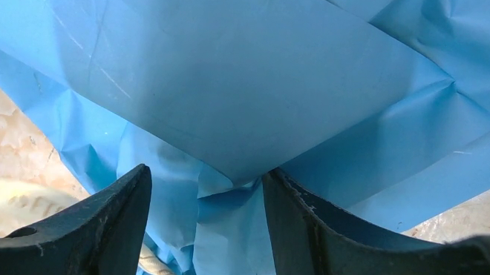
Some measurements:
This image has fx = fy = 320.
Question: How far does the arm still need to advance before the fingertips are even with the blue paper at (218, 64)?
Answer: 0.006 m.

